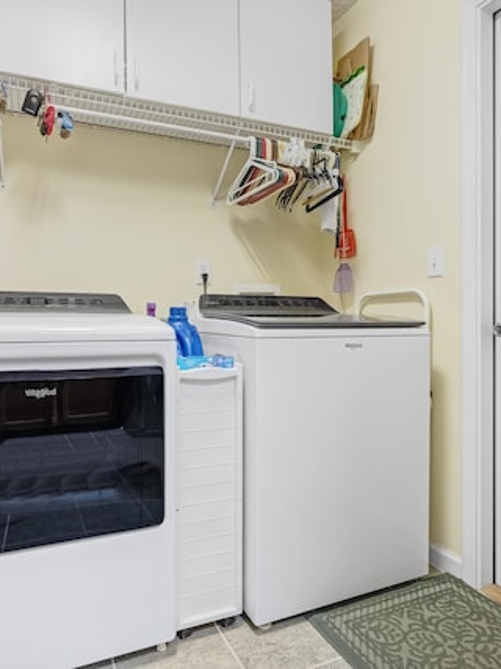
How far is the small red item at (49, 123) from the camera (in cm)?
164.1
